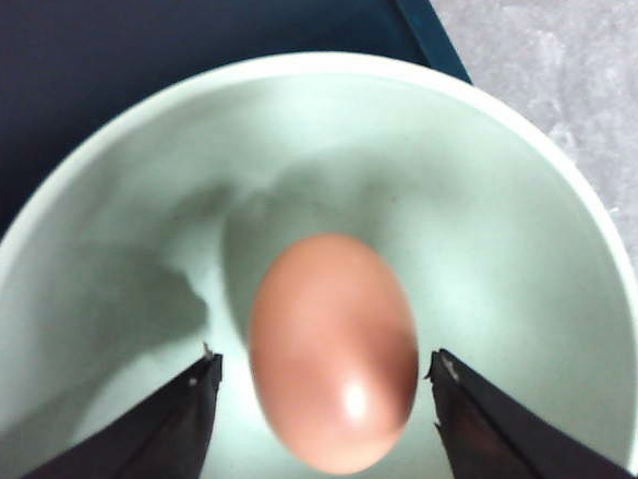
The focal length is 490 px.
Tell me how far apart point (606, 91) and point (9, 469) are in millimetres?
201

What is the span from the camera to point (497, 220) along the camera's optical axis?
0.122 metres

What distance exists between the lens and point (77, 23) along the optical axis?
0.444ft

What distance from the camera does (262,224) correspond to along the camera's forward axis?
143 millimetres

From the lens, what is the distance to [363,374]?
102 millimetres

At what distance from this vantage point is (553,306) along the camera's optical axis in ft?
0.396

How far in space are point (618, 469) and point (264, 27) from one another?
0.440ft

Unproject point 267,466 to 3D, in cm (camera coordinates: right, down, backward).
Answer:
(-1.5, 6.7, -14.7)

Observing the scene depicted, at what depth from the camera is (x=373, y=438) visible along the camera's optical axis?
10.4 centimetres

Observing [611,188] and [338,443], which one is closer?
[338,443]

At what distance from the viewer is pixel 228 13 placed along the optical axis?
0.143 meters

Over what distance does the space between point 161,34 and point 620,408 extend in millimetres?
148

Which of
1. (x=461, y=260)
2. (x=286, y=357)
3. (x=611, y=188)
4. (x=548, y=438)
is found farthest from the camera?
(x=611, y=188)

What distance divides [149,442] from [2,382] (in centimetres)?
3.2

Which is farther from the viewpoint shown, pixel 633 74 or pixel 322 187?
pixel 633 74

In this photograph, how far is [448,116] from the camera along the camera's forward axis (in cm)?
10.3

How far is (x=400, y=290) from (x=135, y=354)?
0.227ft

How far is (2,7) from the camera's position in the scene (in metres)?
0.131

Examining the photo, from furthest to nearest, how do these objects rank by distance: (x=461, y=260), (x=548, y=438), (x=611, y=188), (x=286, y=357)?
(x=611, y=188), (x=461, y=260), (x=286, y=357), (x=548, y=438)

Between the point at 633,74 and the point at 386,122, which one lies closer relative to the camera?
the point at 386,122

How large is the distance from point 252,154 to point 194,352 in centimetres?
6.0

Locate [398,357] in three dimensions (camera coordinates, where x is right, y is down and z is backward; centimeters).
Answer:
(1.7, 2.6, -10.8)

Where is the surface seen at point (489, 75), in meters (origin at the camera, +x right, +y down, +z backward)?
(0.056, -0.054, -0.163)
